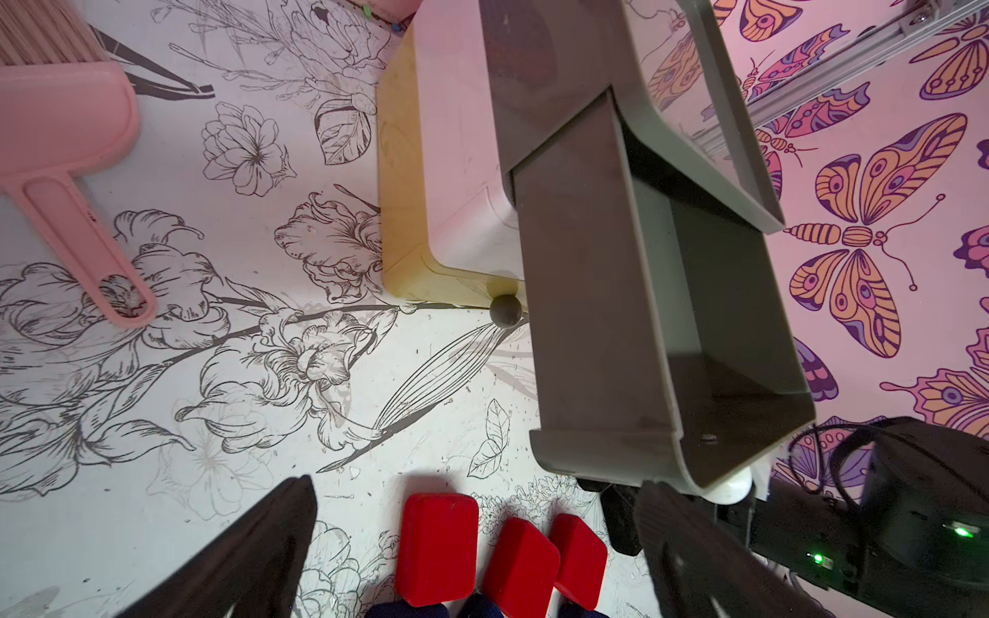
Is the gripper going to be short of the pink brush even after moving 100mm in the direction it points? Write 1 for yes and 0 for no.

1

In which lateral direction, left or right, does the pink brush sit relative to the gripper?

left

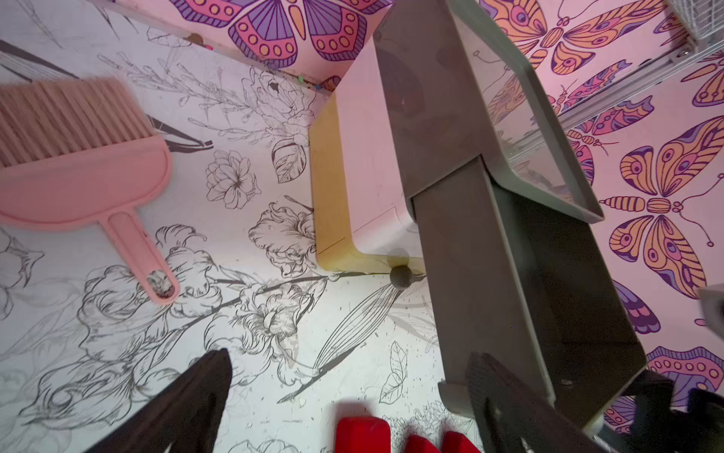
Is the gripper going to be short of the pink hand brush even after moving 200mm in the direction it points? Write 1 for yes and 0 for no.

0

In which lateral direction, left or right, does the pink hand brush sit relative to the gripper?

left

